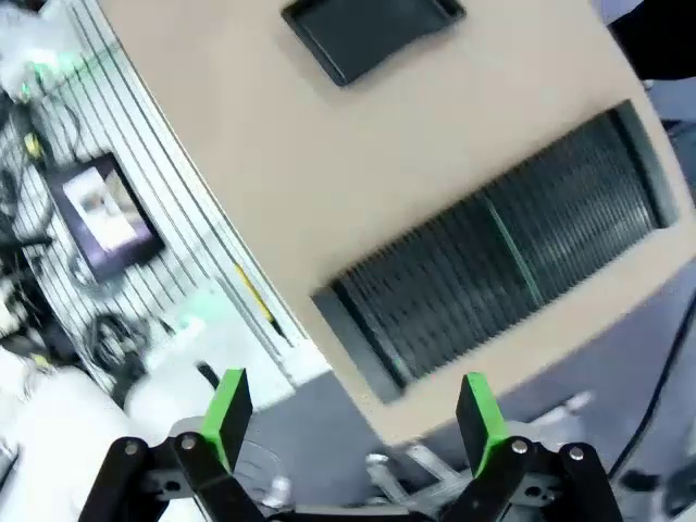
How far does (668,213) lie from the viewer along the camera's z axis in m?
0.389

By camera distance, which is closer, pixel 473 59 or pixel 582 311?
pixel 473 59

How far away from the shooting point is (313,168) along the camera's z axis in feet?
1.544

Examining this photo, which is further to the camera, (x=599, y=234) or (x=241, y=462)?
(x=241, y=462)

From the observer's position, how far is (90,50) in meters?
0.580

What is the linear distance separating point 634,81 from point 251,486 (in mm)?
2023

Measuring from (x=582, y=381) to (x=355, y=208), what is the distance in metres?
1.471

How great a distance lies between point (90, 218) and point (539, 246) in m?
0.690

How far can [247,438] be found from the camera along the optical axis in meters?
1.599

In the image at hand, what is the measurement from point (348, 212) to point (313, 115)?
0.130 meters

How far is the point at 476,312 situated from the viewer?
0.469m

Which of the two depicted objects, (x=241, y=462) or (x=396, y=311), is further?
(x=241, y=462)

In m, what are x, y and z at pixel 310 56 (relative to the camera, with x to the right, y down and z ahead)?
(-0.046, -0.274, 0.440)

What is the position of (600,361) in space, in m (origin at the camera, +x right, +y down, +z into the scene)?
(1.083, 0.383, 1.384)

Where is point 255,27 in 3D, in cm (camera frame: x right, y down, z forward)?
(-12.2, -32.5, 43.7)

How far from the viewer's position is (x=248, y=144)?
47.1cm

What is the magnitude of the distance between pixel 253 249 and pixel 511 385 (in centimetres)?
40.5

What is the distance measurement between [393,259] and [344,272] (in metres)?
0.061

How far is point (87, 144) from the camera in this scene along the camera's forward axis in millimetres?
630

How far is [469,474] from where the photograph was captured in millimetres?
1441

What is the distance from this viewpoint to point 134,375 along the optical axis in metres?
0.681

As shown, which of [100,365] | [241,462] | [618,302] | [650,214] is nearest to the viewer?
[650,214]

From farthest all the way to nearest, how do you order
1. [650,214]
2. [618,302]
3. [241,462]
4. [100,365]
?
[241,462]
[100,365]
[618,302]
[650,214]
